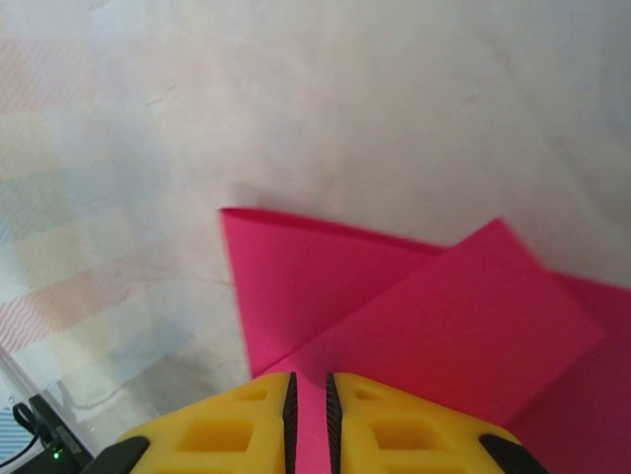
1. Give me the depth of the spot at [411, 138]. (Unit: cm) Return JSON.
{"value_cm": 6.7}
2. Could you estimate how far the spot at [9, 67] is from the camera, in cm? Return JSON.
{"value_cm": 16.4}
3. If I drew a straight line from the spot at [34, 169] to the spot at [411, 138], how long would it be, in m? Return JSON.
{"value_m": 0.194}
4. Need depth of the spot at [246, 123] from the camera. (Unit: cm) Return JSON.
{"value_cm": 9.0}
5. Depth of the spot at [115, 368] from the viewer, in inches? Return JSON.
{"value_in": 8.6}
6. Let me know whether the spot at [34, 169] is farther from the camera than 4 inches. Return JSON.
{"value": true}
